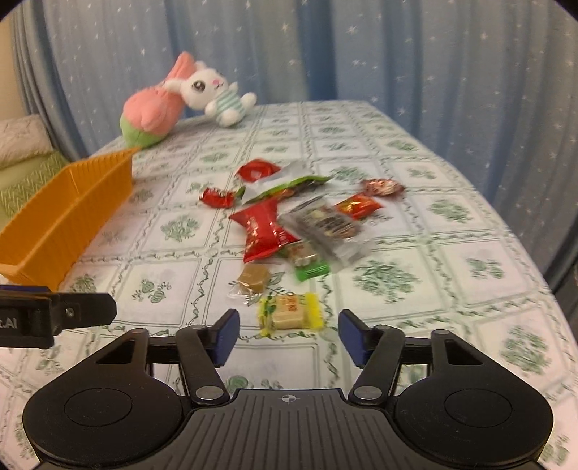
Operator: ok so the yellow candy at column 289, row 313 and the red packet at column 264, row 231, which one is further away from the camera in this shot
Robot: The red packet is the more distant one.
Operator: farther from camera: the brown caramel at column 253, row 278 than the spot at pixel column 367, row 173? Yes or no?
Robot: no
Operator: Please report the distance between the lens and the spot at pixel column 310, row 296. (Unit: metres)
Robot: Estimated at 0.198 metres.
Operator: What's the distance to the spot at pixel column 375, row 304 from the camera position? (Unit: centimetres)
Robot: Approximately 18.8 centimetres.
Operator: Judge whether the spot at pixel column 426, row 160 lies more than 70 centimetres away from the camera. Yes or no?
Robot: no
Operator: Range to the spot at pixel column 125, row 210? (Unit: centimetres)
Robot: 33.0 centimetres from the camera.
